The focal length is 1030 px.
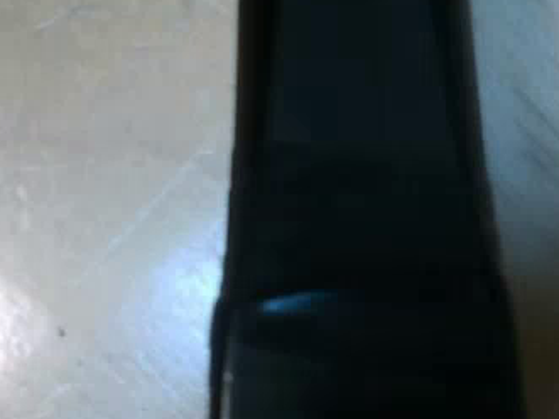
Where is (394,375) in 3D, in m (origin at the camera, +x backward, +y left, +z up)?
(-0.083, -0.009, -0.014)

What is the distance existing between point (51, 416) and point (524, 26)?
0.082m

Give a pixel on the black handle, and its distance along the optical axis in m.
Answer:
(355,179), 0.090 m

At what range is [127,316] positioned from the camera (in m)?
0.139

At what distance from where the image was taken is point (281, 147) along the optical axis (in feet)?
0.301

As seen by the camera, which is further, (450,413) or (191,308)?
(191,308)

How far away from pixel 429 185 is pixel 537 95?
0.185ft

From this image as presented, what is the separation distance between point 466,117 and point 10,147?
0.072m

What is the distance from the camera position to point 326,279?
8.6 centimetres

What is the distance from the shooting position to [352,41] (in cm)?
9.5

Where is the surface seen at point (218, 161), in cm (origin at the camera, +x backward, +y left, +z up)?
(-14.0, 0.8, 0.6)

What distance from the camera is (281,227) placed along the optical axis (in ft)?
0.291

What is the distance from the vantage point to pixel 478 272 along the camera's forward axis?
86mm

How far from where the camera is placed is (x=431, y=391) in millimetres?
83

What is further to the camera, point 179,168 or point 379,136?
point 179,168

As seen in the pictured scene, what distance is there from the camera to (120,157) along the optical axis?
14.1 centimetres
